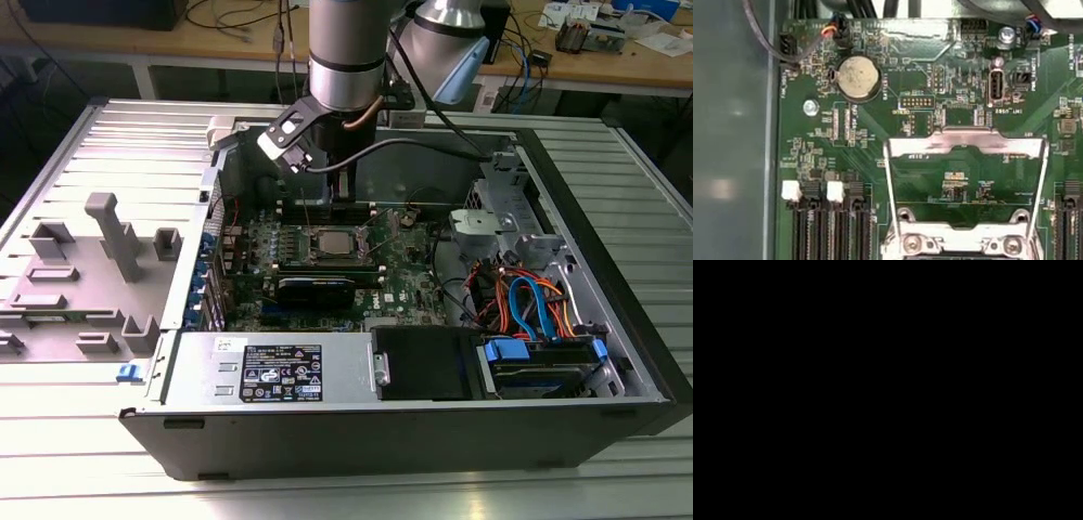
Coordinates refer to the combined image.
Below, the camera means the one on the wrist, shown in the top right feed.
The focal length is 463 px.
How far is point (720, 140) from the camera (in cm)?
17.7
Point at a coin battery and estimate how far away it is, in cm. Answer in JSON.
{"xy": [857, 77], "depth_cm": 21.8}
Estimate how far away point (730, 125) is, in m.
0.18
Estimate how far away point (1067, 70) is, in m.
0.22
